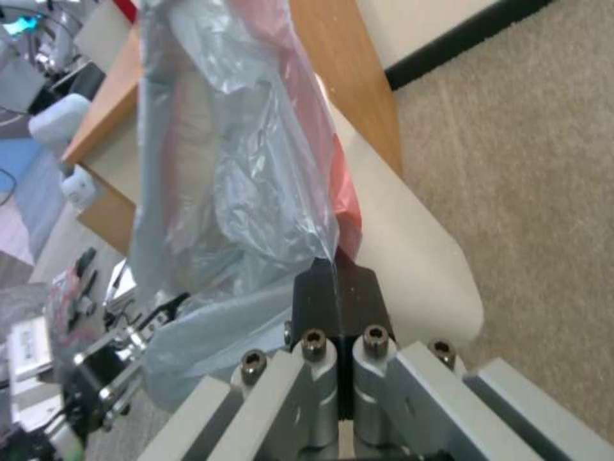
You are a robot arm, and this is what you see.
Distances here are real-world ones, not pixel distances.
Find the distance between point [78, 430] and point [554, 180].
=> 65.6 cm.
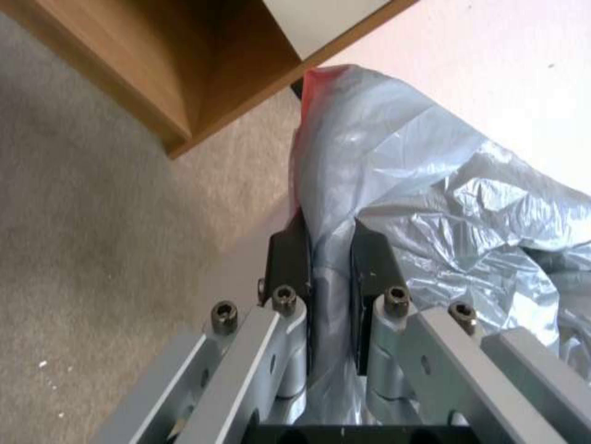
Find the distance between point [211, 41] and point [49, 355].
=> 40.8 cm.
